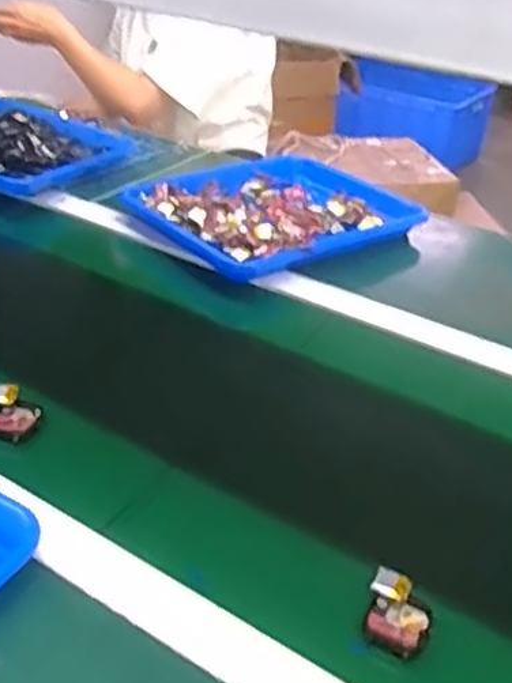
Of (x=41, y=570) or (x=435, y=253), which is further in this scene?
(x=435, y=253)

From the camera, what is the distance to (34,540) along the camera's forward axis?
1.784ft

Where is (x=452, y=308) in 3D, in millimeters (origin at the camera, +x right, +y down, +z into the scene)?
(227, -43, 1022)

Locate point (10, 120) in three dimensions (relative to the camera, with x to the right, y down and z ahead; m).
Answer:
(-0.353, -0.318, 1.153)

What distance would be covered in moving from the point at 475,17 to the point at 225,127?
1.089m

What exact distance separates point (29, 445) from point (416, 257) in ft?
1.856

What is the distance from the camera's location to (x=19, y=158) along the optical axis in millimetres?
1045

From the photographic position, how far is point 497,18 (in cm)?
31.5

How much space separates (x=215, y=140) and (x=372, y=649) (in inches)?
38.87

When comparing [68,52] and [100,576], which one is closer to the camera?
[100,576]

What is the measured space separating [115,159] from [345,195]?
0.311 meters

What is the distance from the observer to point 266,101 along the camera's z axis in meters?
1.391

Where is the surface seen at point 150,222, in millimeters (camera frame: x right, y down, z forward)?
(-125, -141, 972)

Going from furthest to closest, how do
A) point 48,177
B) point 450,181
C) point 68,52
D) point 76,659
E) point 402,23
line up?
point 450,181 → point 68,52 → point 48,177 → point 76,659 → point 402,23

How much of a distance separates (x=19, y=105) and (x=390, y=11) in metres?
1.017

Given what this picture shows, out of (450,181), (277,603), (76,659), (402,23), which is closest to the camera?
(402,23)

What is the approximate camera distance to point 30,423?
2.190ft

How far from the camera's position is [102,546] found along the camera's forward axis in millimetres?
578

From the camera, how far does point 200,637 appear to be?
533 millimetres

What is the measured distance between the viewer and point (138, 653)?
1.735ft

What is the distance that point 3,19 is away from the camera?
1.278 m

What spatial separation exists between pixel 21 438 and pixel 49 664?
0.642ft

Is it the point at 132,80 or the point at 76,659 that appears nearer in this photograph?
the point at 76,659
